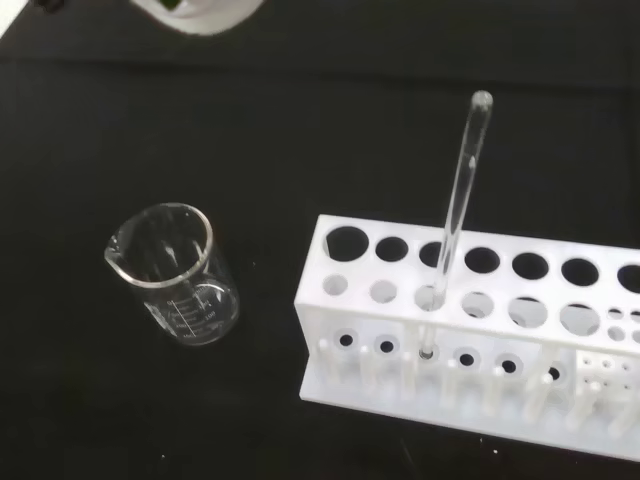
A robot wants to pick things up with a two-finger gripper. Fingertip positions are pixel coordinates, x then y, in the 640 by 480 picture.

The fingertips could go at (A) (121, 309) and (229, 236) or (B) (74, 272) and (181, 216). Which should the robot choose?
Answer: A

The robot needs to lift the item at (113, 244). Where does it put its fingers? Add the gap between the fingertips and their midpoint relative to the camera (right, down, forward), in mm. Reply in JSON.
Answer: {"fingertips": [[112, 297], [228, 235]], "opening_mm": 90, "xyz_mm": [-106, 18, 432]}

